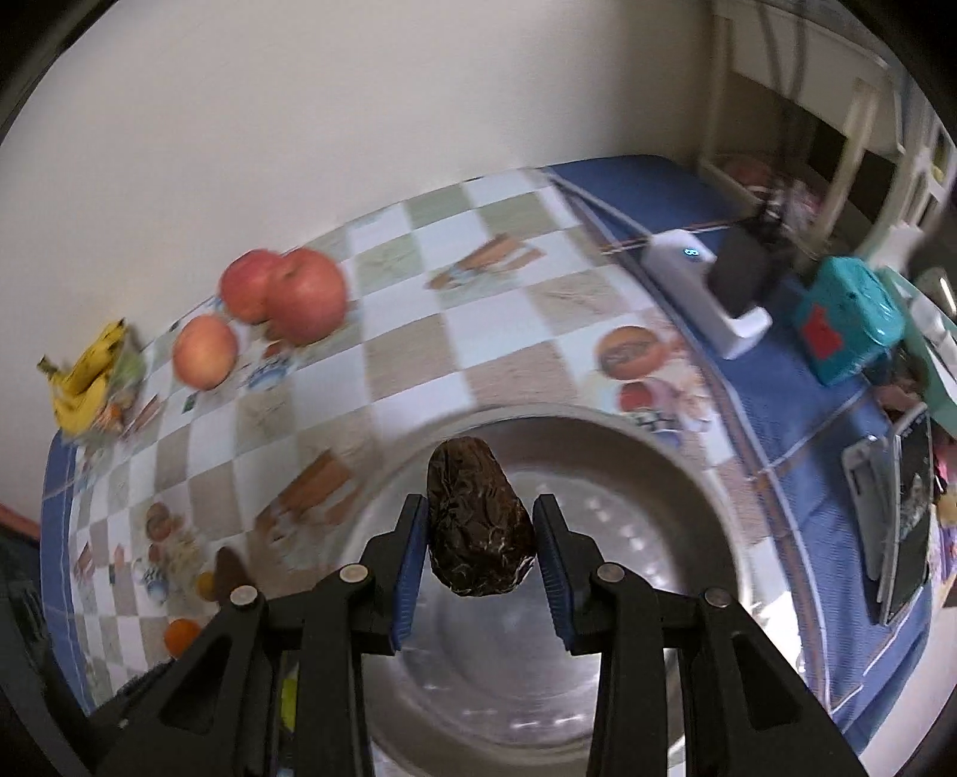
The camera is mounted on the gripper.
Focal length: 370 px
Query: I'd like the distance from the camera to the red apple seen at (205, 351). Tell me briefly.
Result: 26.0cm from the camera.
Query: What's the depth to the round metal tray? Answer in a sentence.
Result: It's about 16.7cm away.
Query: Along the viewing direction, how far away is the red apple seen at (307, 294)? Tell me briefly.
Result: Maybe 24.8cm.
